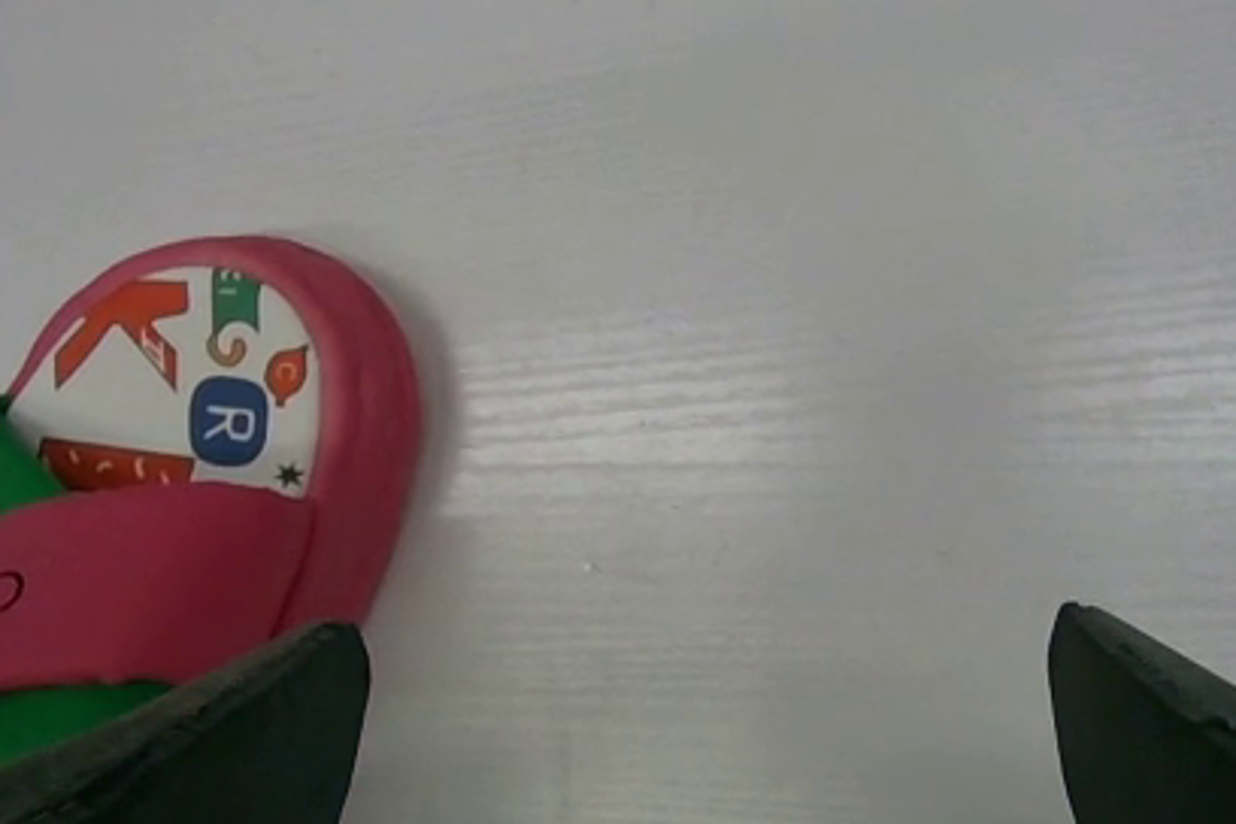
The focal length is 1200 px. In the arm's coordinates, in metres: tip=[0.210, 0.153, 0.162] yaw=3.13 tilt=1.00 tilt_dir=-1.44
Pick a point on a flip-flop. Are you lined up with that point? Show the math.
Flip-flop: pixel (183, 486)
Going straight down, the gripper lands at: (850, 632)
Offset right in the picture ≈ -0.138 m
Offset up in the picture ≈ 0.033 m
Picture right, in the arm's axes = (cos(yaw), sin(yaw)) = (cos(3.13), sin(3.13)) = (-1.000, 0.012)
Picture up, in the arm's axes = (-sin(yaw), cos(yaw)) = (-0.012, -1.000)
Move = offset right × picture right + offset up × picture up = -0.138 × (-1.000, 0.012) + 0.033 × (-0.012, -1.000) = (0.138, -0.035) m
Target = tip + move = (0.210, 0.153) + (0.138, -0.035) = (0.348, 0.118) m
Distance to move = √(0.138² + (-0.035)²) = 0.142 m
Lined up (within 0.02 m)? 0.142 ≥ 0.02, so no
